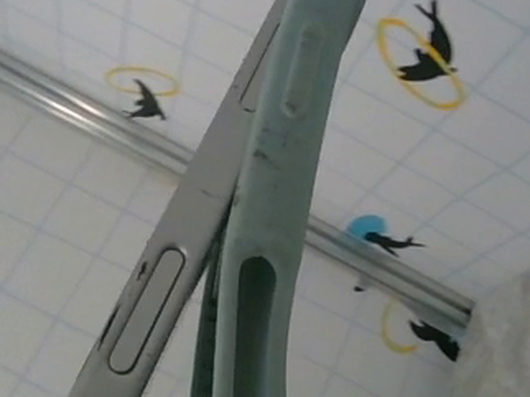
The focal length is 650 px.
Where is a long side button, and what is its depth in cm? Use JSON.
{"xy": [152, 302], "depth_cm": 9.1}
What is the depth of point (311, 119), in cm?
9.5
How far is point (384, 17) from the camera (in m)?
0.530
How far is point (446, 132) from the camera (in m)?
0.610
